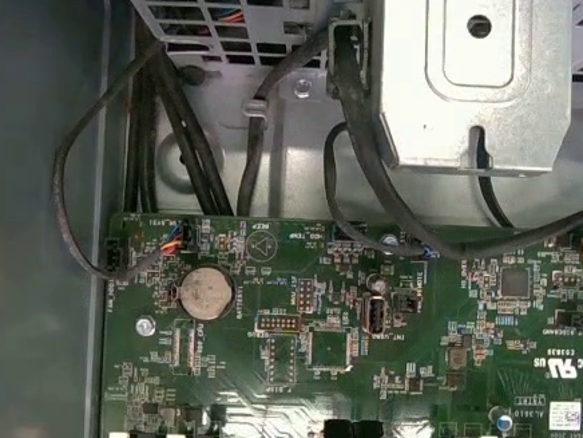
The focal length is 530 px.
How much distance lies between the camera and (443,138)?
130 millimetres

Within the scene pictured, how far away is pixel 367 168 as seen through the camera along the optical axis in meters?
0.146

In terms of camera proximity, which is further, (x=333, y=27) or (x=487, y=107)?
(x=333, y=27)

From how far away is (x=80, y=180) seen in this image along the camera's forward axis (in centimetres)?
19.2

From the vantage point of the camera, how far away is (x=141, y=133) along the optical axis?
0.749 feet

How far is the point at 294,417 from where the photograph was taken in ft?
0.676

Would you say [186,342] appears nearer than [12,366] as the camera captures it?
No

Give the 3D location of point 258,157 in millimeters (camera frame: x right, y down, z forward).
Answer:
(-14, -26, 227)

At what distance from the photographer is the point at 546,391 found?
20.4cm

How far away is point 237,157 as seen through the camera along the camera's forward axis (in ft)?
0.753

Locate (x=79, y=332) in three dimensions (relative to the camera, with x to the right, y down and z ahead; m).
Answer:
(-0.077, 0.041, 0.195)

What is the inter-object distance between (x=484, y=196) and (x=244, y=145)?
103 millimetres

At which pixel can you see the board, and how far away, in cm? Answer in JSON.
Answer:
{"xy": [353, 395], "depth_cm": 20.6}

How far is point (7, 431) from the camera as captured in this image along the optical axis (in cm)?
14.8

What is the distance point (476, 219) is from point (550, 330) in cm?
5.4

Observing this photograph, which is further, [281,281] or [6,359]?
[281,281]

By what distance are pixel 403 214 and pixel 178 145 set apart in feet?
0.349

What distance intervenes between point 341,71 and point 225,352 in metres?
0.118
